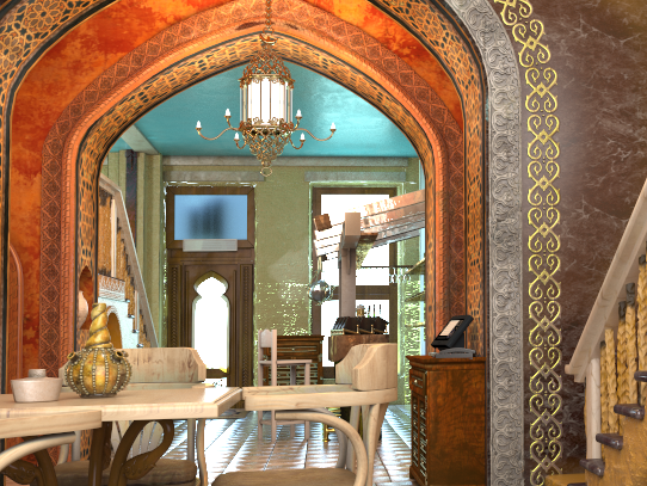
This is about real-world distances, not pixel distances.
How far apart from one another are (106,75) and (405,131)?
322cm

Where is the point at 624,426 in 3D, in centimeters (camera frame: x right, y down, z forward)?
(162, 98, 521)

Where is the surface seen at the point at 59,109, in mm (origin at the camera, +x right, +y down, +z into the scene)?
(-2564, -1301, 10626)

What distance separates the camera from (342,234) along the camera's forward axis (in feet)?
42.4

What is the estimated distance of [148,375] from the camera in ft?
16.3

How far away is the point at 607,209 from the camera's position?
288 inches

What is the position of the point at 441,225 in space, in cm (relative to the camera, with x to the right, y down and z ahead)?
(122, -18, 1044)

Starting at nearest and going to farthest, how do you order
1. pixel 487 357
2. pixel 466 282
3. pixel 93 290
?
pixel 487 357 < pixel 466 282 < pixel 93 290

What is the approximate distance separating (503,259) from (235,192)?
38.5 feet

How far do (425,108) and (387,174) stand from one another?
7.76 metres

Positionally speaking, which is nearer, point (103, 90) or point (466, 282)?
point (466, 282)

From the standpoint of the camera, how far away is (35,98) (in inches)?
419

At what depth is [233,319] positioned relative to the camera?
726 inches

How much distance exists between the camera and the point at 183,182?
18.5 m

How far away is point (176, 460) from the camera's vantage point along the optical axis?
4.71 meters

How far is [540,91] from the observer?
739 cm

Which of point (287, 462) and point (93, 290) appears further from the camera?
point (93, 290)

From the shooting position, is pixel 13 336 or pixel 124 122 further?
pixel 124 122

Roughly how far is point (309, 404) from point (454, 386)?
3.91 metres

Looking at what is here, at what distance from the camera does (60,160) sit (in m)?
10.6

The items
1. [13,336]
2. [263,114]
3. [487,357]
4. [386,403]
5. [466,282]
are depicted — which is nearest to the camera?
[386,403]

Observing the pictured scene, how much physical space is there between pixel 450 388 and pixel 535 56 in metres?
2.51

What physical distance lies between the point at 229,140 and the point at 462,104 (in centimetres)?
892
